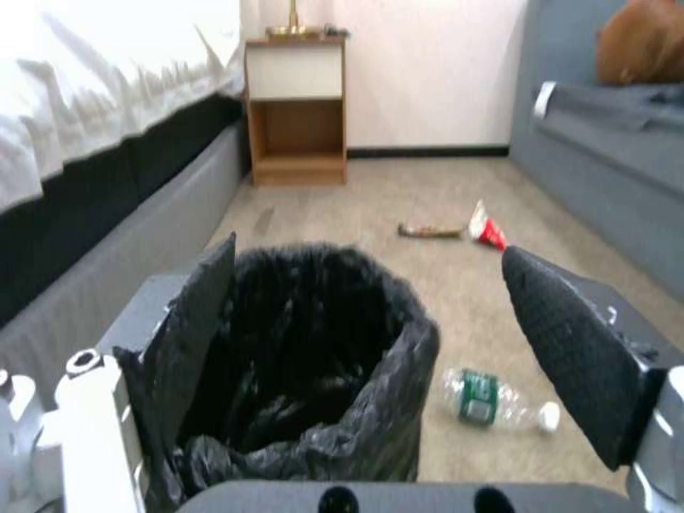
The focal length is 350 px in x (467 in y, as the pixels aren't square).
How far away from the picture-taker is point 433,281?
36.71 inches

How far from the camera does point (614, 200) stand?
1008mm

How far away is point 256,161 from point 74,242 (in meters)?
0.932

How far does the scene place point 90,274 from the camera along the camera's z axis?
61.2 centimetres

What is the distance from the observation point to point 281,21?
5.211ft

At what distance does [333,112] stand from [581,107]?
98.6 cm

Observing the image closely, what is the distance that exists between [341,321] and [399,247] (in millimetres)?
674

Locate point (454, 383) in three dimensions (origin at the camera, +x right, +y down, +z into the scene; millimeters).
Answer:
(197, 168, 608)

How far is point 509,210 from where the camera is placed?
1278mm

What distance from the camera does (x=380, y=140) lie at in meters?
1.749

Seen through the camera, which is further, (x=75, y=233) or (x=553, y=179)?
(x=553, y=179)

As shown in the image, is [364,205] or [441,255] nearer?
[441,255]

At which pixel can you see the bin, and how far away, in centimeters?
[313, 370], 45.2 centimeters

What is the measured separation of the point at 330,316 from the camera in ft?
1.405

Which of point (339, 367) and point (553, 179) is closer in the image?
point (339, 367)

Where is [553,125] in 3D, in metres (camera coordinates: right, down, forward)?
(0.792, -0.365, 1.293)

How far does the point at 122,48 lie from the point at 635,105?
4.083ft

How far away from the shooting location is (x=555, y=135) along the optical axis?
1300 millimetres
